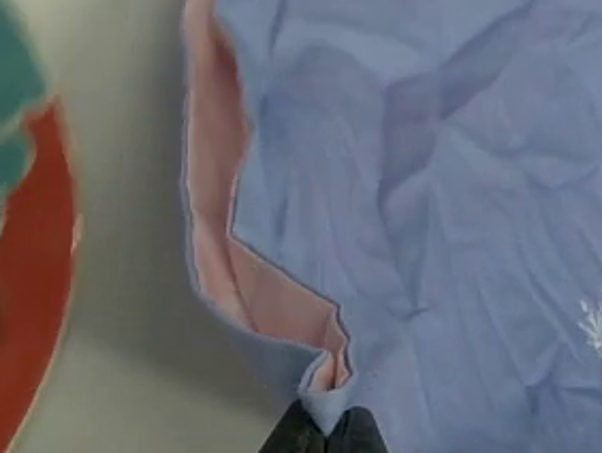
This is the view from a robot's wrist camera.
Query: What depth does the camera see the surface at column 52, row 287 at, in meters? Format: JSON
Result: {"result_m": 0.232}
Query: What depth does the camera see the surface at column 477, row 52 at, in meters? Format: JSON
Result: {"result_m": 0.351}
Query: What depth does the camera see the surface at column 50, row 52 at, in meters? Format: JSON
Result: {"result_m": 0.270}
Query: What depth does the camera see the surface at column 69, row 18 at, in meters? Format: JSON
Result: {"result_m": 0.276}
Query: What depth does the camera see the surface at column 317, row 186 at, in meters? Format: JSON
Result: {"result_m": 0.287}
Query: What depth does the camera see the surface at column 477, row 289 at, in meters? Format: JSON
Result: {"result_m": 0.321}
